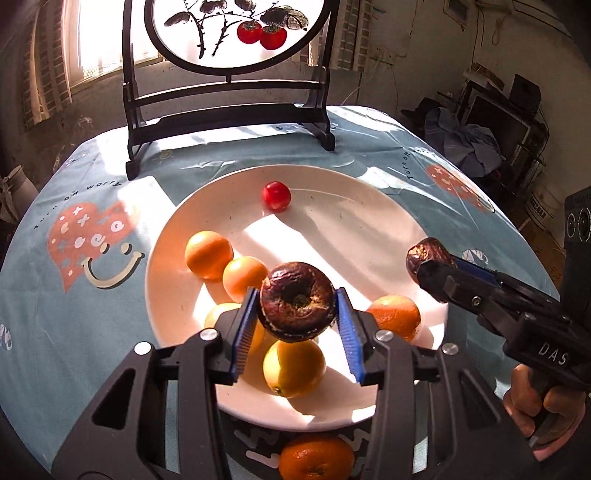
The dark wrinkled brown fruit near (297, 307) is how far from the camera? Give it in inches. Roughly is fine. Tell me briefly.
Somewhere near 4 inches.

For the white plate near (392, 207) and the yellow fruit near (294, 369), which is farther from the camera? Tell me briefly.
The white plate is further.

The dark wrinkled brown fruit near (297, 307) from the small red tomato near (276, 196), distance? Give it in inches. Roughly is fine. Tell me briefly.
The distance is about 6 inches.

